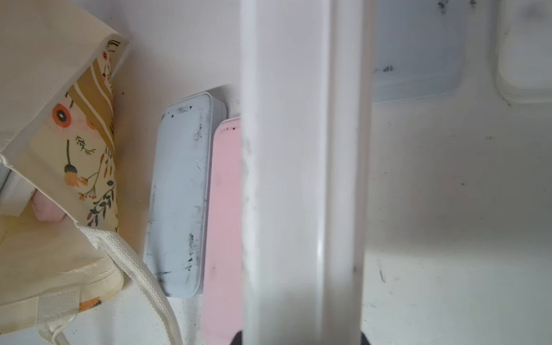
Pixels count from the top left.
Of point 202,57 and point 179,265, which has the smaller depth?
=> point 179,265
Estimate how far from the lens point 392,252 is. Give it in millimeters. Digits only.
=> 223
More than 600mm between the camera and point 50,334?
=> No.
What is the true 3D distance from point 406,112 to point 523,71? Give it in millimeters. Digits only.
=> 79
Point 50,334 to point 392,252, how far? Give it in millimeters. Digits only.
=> 371
